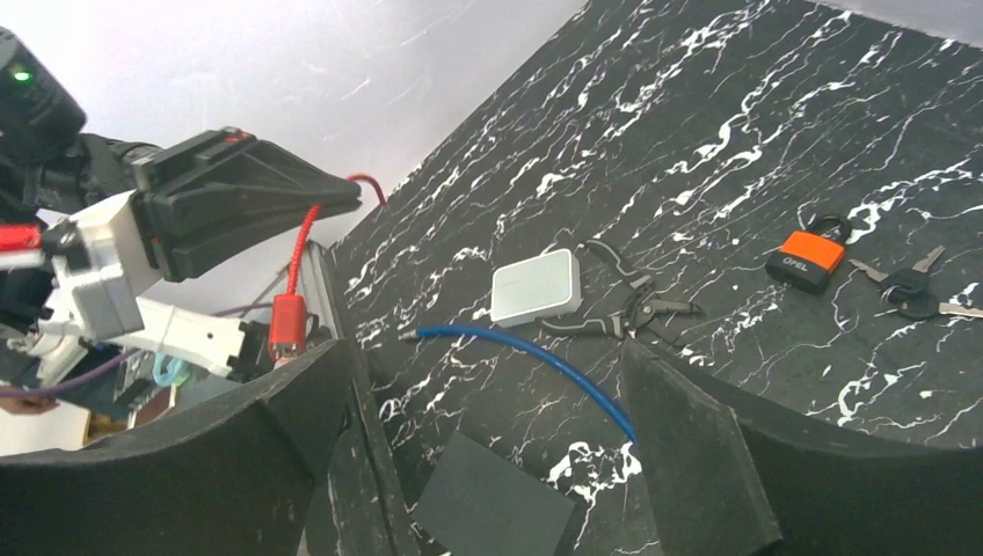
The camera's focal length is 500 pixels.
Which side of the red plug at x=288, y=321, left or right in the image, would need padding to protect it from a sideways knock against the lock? Right.
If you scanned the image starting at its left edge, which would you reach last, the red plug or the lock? The lock.
